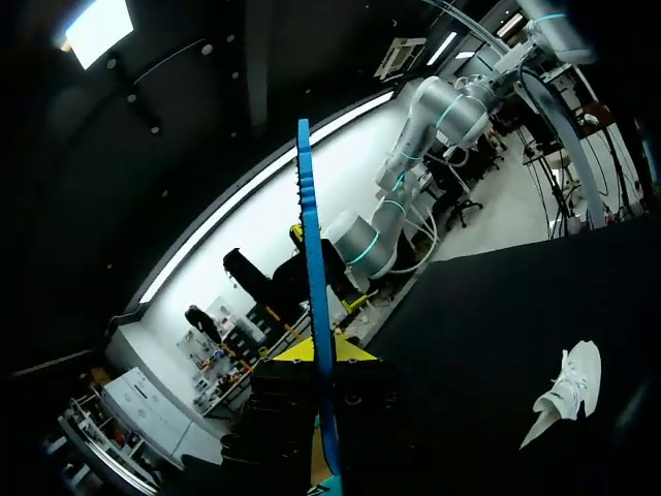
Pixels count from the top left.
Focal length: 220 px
### Tell me the distance between the point at (257, 277) and the point at (464, 218). (in meters) Leave out the unit.
2.90

### Tell me the distance between the point at (242, 80) and the point at (288, 240). (in meters) Leave out the unit.
2.31

### Tell me the distance between the point at (228, 386) and the point at (365, 100). (in meters) Leave out the unit.
5.25

### Ranking the point at (212, 112) and the point at (365, 100) by distance from the camera, which comes out farther?
point at (365, 100)

### Along the viewing direction, how far away is the point at (464, 218) in meters? Leave out the unit.
2.75

### Estimate depth: the point at (288, 240). (in meters) Leave out the unit.
3.22

